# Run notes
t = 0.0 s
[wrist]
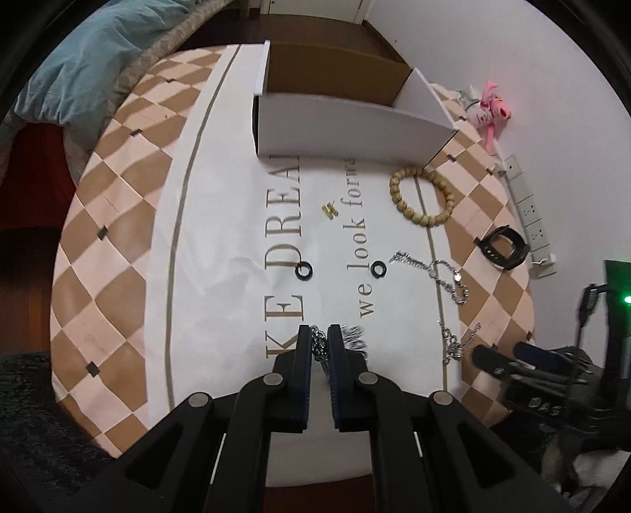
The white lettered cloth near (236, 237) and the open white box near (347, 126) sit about 5.0 inches from each other.
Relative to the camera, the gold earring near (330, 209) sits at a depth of 7.8 inches.
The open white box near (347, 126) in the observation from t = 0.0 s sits 6.9 inches from the camera.
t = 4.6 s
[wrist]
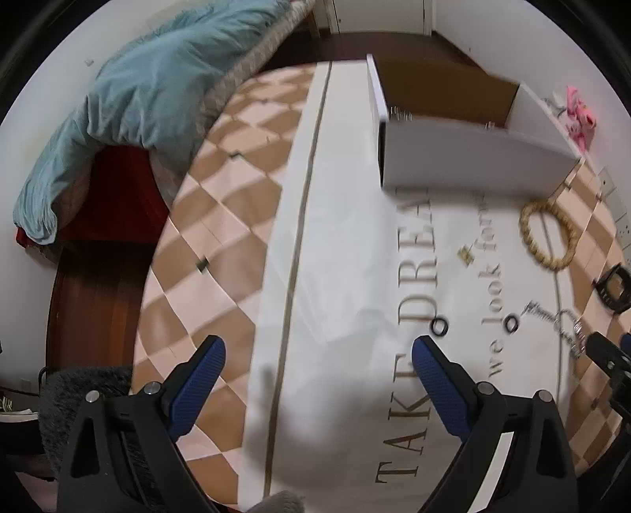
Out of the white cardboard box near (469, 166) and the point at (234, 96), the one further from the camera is the point at (234, 96).
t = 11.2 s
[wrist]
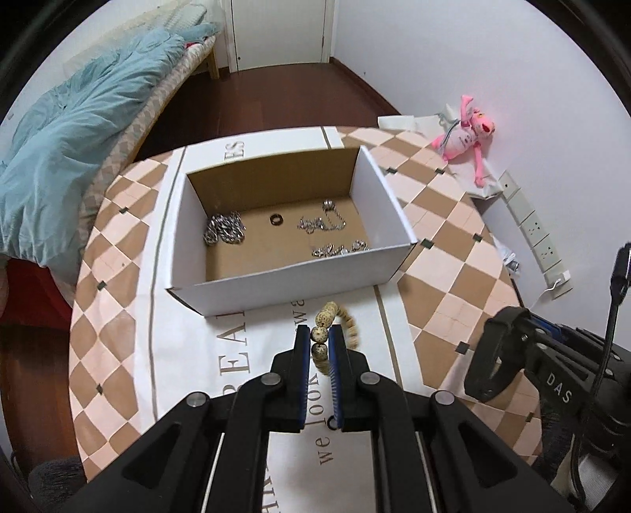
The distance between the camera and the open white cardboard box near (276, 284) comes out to 6.8 inches.
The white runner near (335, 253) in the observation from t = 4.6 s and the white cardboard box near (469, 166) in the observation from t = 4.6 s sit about 4.8 inches from each other.
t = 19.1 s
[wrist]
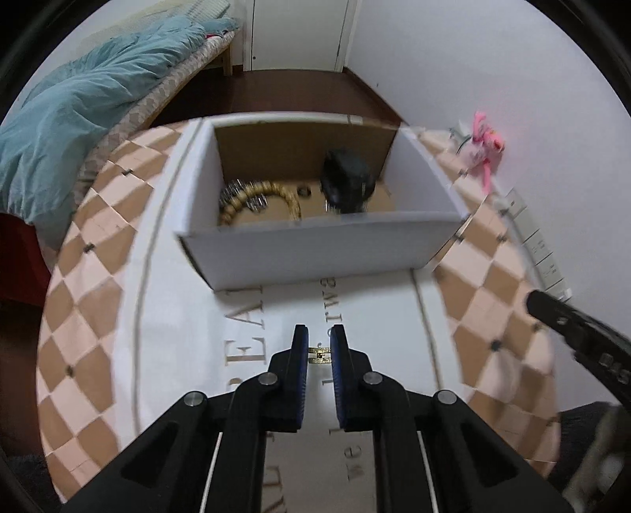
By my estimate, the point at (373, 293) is 7.2 inches from the camera.
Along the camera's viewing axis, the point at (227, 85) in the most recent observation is 53.9 inches out.
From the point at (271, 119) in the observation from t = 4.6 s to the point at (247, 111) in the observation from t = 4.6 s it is 2.2 inches.
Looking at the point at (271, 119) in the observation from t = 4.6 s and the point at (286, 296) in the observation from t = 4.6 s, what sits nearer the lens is the point at (286, 296) in the observation from t = 4.6 s.
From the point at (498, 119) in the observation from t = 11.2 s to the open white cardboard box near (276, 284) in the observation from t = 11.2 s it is 34.5 inches.
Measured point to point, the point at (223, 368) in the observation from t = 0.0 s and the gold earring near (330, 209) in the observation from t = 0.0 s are 5.9 inches apart.
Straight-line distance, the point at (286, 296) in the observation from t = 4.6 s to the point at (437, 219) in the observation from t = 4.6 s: 5.0 inches.
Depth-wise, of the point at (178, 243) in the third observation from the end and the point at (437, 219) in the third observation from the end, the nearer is the point at (437, 219) in the third observation from the end.
